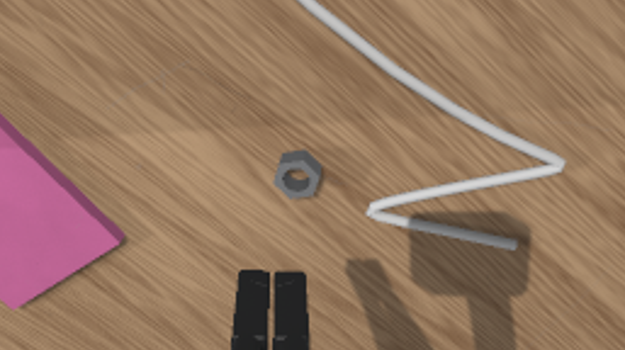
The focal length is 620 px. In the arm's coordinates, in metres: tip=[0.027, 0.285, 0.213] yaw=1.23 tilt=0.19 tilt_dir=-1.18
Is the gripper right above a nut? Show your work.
Nut: at (302, 164)
Spot straight below the gripper: (323, 62)
Offset right in the image ≈ -0.005 m
Offset up in the image ≈ -0.038 m
Image right, in the arm's axes = (cos(yaw), sin(yaw)) = (cos(1.23), sin(1.23)) = (0.334, 0.942)
Image up, in the arm's axes = (-sin(yaw), cos(yaw)) = (-0.942, 0.334)
Move = offset right * image right + offset up * image up = -0.005 * (0.334, 0.942) + (-0.038) * (-0.942, 0.334) = (0.034, -0.017) m
New position = tip + move = (0.027, 0.285) + (0.034, -0.017) = (0.061, 0.268) m
Distance to move = sqrt(0.034^2 + (-0.017)^2) = 0.038 m
Lined up (within 0.02 m)? 0.038 >= 0.02, so no
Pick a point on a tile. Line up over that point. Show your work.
Tile: at (3, 210)
Spot straight below the gripper: (323, 62)
Offset right in the image ≈ -0.134 m
Offset up in the image ≈ -0.077 m
Image right, in the arm's axes = (cos(yaw), sin(yaw)) = (cos(1.23), sin(1.23)) = (0.334, 0.942)
Image up, in the arm's axes = (-sin(yaw), cos(yaw)) = (-0.942, 0.334)
Move = offset right * image right + offset up * image up = -0.134 * (0.334, 0.942) + (-0.077) * (-0.942, 0.334) = (0.028, -0.152) m
New position = tip + move = (0.027, 0.285) + (0.028, -0.152) = (0.055, 0.133) m
Distance to move = sqrt(0.028^2 + (-0.152)^2) = 0.155 m
Already lined up (within 0.02 m)? 0.155 >= 0.02, so no
